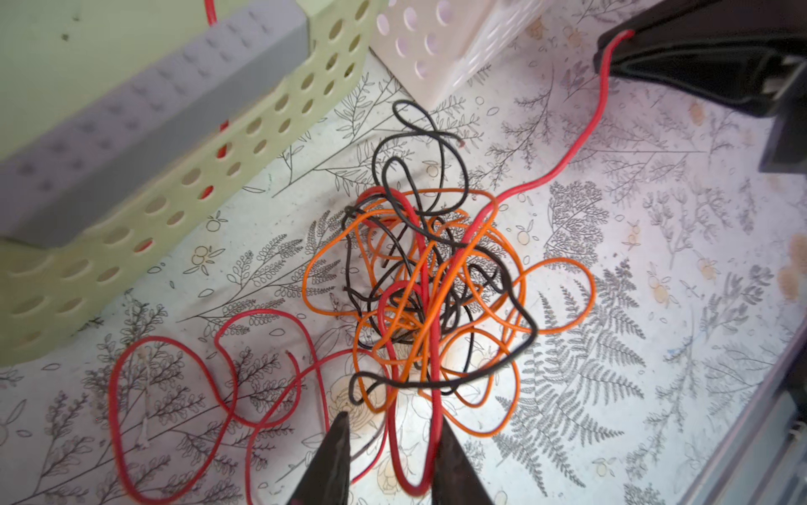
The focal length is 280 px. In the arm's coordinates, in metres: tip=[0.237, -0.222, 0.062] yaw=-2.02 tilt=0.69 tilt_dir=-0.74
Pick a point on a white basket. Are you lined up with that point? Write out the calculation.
White basket: at (435, 39)
Going straight down, the gripper lands at: (367, 396)
Gap right in the picture: about 0.025 m
Gap up in the picture: about 0.156 m
Picture right, in the arm's axes = (cos(yaw), sin(yaw)) = (cos(-2.02), sin(-2.02)) = (-0.434, -0.901)
Picture up, in the arm's axes = (-sin(yaw), cos(yaw)) = (0.901, -0.434)
Move = gap right * picture right + gap up * picture up = 0.025 * (-0.434, -0.901) + 0.156 * (0.901, -0.434) = (0.130, -0.090) m
Target = tip + move = (0.237, -0.222) + (0.130, -0.090) = (0.367, -0.312) m
Distance to move = sqrt(0.130^2 + (-0.090)^2) = 0.158 m
Lined up (within 0.02 m)? 0.158 >= 0.02, so no
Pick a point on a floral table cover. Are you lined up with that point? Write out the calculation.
Floral table cover: at (685, 228)
Going straight down, the gripper lands at: (367, 396)
Gap right in the picture: about 0.259 m
Gap up in the picture: about 0.101 m
Picture right, in the arm's axes = (cos(yaw), sin(yaw)) = (cos(-2.02), sin(-2.02)) = (-0.434, -0.901)
Picture up, in the arm's axes = (-sin(yaw), cos(yaw)) = (0.901, -0.434)
Move = gap right * picture right + gap up * picture up = 0.259 * (-0.434, -0.901) + 0.101 * (0.901, -0.434) = (-0.021, -0.277) m
Target = tip + move = (0.237, -0.222) + (-0.021, -0.277) = (0.216, -0.499) m
Distance to move = sqrt((-0.021)^2 + (-0.277)^2) = 0.278 m
Lined up (within 0.02 m)? 0.278 >= 0.02, so no
